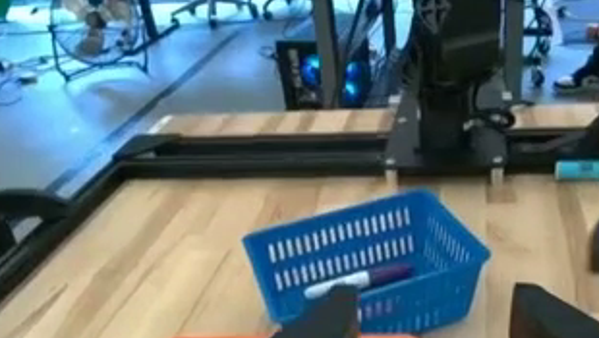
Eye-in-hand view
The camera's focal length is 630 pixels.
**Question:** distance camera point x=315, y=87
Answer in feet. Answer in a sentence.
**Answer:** Relative to the camera, point x=315, y=87 sits at a depth of 8.6ft.

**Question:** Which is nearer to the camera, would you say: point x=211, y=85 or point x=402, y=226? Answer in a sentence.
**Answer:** Of the two, point x=211, y=85 and point x=402, y=226, the one nearest the camera is point x=402, y=226.

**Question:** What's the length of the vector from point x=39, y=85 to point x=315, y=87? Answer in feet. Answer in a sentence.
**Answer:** The actual distance between point x=39, y=85 and point x=315, y=87 is close to 7.8ft.

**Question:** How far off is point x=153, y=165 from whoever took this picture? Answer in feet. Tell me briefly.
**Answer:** By my estimate, point x=153, y=165 is 2.4ft from the camera.

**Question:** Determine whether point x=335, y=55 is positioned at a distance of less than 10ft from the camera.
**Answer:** Yes

